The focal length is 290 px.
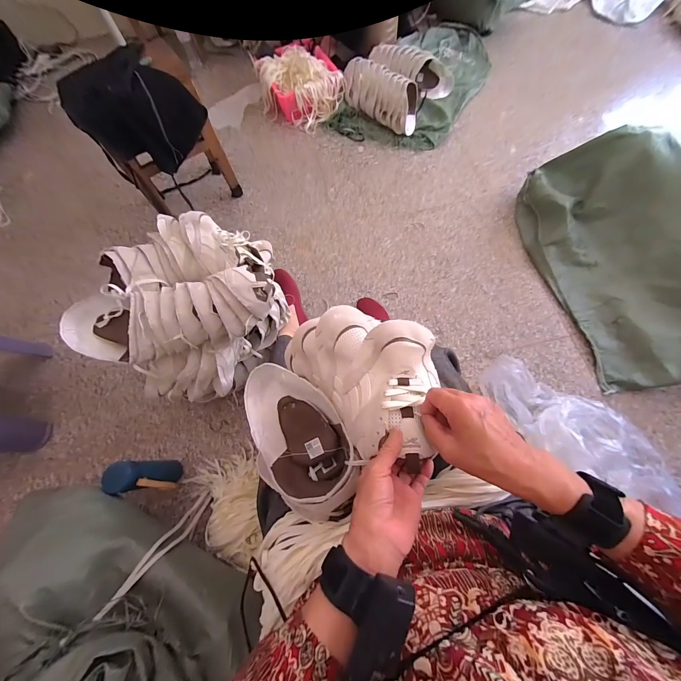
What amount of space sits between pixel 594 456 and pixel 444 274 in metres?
0.663

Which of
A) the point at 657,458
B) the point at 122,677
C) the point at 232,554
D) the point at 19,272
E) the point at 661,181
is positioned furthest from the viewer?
the point at 19,272

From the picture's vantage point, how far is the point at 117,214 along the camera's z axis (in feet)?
3.701

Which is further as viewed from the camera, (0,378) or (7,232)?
(7,232)

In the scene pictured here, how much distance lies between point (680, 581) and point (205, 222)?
0.862 metres

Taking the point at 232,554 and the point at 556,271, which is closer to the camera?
the point at 232,554

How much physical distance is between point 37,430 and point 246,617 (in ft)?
2.673

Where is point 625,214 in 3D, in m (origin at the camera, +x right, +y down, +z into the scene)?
(0.924, -0.407, 0.942)

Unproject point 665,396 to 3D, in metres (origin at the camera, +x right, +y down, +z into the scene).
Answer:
(0.944, 0.163, 0.844)

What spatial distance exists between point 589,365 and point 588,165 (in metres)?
0.677

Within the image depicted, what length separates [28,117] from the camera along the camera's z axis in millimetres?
1342

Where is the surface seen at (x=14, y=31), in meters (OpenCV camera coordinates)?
(-1.615, -1.533, 1.443)

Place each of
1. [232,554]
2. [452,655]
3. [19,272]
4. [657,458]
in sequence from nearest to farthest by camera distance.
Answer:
1. [452,655]
2. [232,554]
3. [657,458]
4. [19,272]

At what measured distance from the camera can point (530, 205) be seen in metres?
1.023

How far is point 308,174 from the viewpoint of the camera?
3.956 ft

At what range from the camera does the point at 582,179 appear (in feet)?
3.266

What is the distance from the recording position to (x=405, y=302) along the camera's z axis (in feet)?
3.222

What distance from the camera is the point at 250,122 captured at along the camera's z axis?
1305mm

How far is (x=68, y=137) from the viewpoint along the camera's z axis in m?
1.307

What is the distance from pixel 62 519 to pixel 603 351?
1431 millimetres

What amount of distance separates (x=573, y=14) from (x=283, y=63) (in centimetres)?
162.7

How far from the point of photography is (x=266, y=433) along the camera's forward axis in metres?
0.457

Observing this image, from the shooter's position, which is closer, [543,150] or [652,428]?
[652,428]
